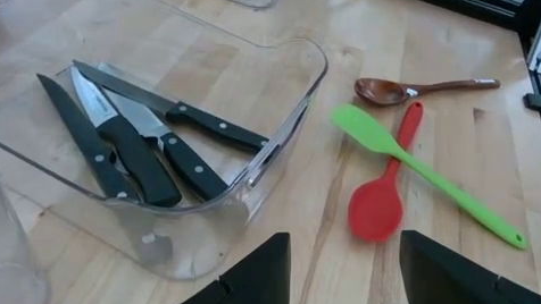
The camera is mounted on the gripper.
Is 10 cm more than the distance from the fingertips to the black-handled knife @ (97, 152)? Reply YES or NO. NO
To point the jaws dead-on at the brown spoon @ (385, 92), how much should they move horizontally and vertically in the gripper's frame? right 7.0 cm and up 1.0 cm
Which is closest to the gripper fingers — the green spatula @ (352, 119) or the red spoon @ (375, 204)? the red spoon
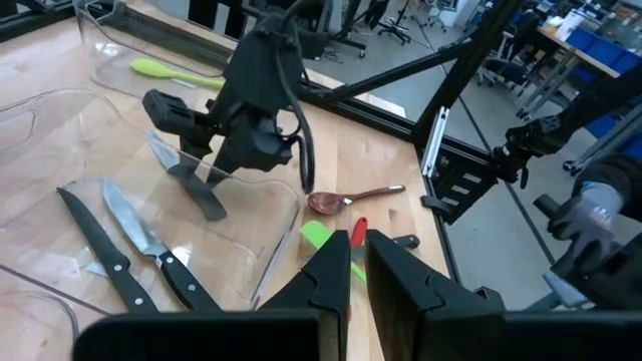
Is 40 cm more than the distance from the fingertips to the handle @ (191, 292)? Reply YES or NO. YES
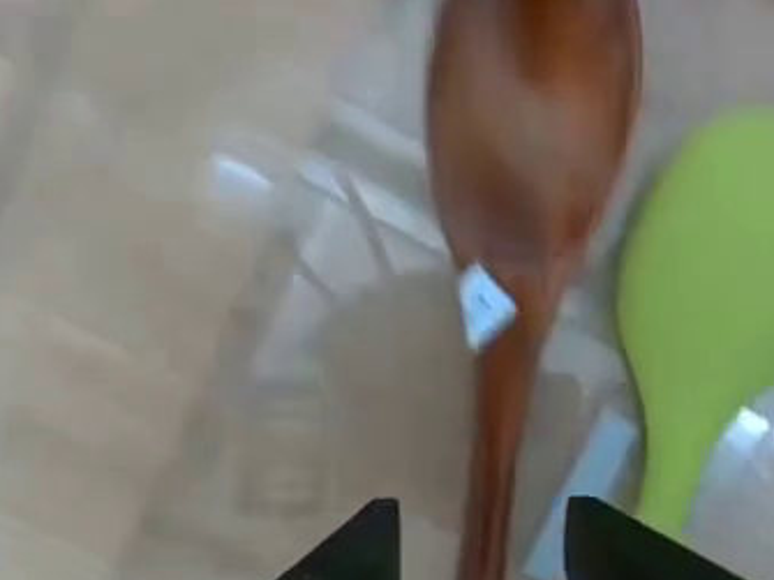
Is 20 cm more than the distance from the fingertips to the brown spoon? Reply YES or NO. YES
